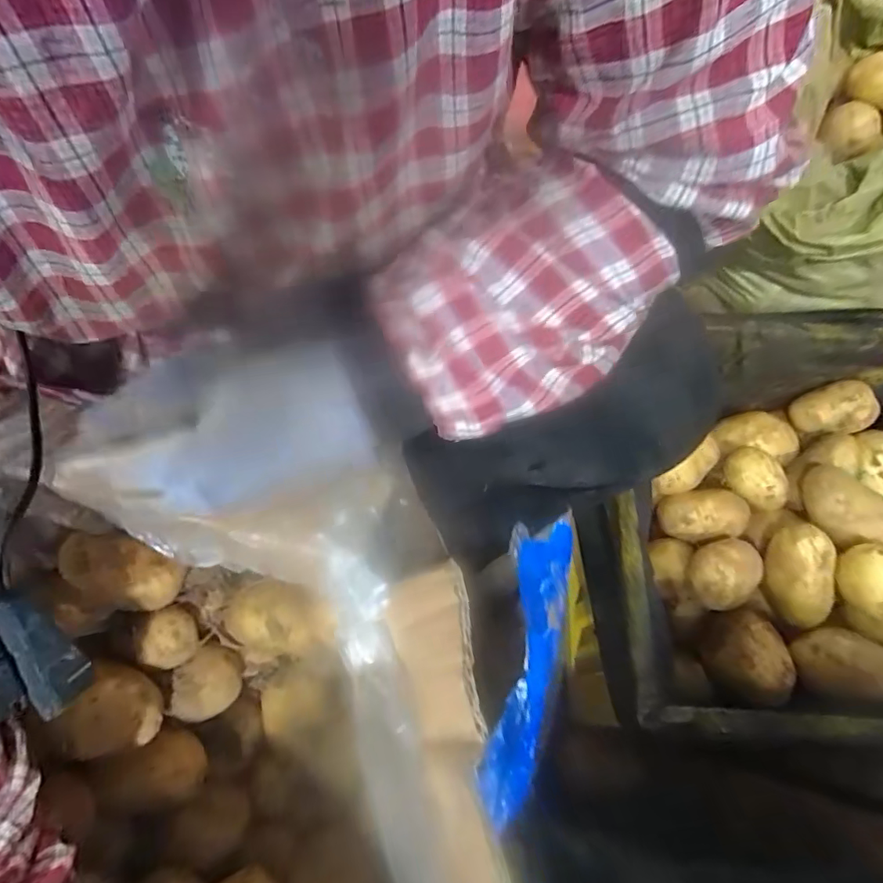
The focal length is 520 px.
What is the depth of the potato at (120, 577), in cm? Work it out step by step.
Edges: (62, 541), (172, 602)
Real span ≈ 10.8 cm
Span in pixels = √((172 − 62)² + (602 − 541)²) = 126 px
Depth = focal length × real span / span in pixels = 520 × 10.8 / 126 = 44.6 cm
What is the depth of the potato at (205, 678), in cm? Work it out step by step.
Edges: (206, 643), (205, 721)
Real span ≈ 7.2 cm
Span in pixels = √((206 − 205)² + (721 − 643)²) = 78 px
Depth = focal length × real span / span in pixels = 520 × 7.2 / 78 = 48.0 cm
